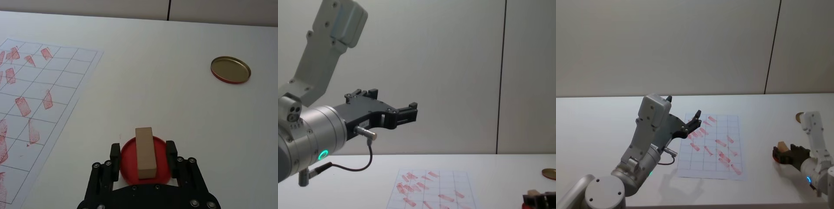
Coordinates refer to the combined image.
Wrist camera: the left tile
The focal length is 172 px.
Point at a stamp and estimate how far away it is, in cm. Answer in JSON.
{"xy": [145, 153], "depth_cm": 17.3}
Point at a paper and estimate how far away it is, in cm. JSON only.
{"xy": [39, 109], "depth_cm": 24.9}
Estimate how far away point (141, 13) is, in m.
0.391
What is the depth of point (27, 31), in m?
0.362
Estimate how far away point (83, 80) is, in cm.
28.4
